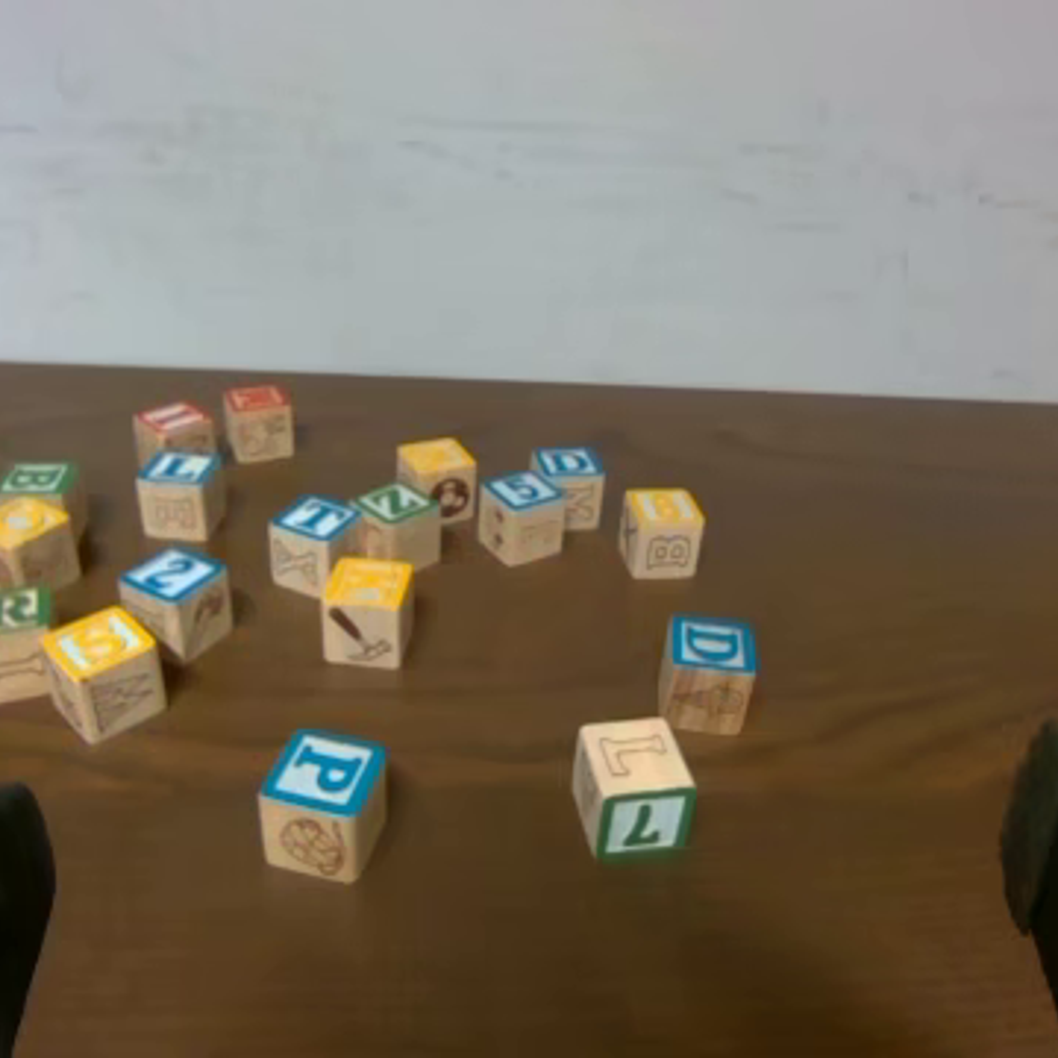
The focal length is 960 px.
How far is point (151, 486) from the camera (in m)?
0.425
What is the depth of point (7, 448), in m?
0.508
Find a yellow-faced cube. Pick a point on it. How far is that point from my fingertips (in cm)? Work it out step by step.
Where the fingertips would meet: pixel (520, 875), depth ≈ 9.5 cm
Yellow-faced cube: pixel (104, 650), depth ≈ 32.1 cm
Ahead = object depth - fingertip depth = 32.1 - 9.5 = 22.6 cm
Right of the fingertips ≈ -14.1 cm
Down from the fingertips ≈ 0.8 cm
Straight-line distance = √(ahead² + right² + down²) = √(22.6² + (-14.1)² + 0.8²) = 26.6 cm
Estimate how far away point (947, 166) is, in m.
0.578
